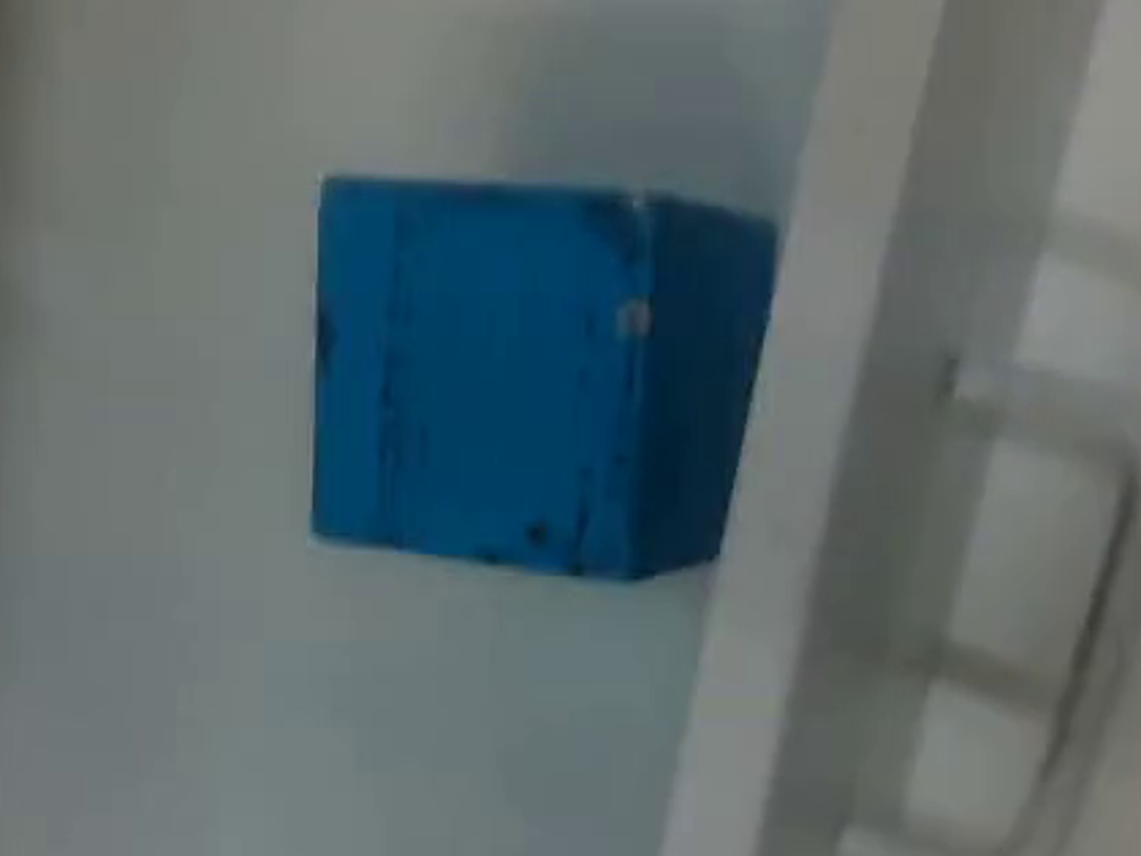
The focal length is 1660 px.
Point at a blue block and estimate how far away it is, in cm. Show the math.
Location: (528, 368)
Opposite edges: (514, 566), (552, 185)
Apparent size = √((552 − 514)² + (566 − 185)²) = 383 px
True size ≈ 4.9 cm
Depth = focal length × true size / apparent size = 1660 × 4.9 / 383 = 21.2 cm
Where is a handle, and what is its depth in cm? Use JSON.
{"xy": [1115, 620], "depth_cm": 23.1}
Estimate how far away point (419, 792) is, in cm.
30.9
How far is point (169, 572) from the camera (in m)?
0.322
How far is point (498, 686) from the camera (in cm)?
29.5
